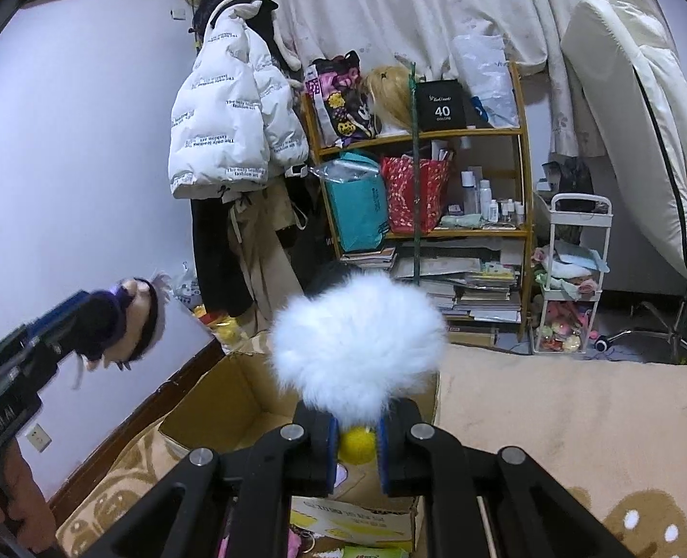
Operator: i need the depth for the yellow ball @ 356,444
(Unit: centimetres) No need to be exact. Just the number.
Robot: 9
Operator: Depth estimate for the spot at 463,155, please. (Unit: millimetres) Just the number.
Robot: 1024
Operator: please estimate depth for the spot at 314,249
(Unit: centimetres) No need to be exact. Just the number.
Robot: 120
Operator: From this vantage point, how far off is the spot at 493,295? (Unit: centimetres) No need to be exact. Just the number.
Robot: 98
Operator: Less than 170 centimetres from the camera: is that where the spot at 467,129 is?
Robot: Yes
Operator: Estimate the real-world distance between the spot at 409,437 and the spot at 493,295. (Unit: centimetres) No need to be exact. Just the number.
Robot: 105
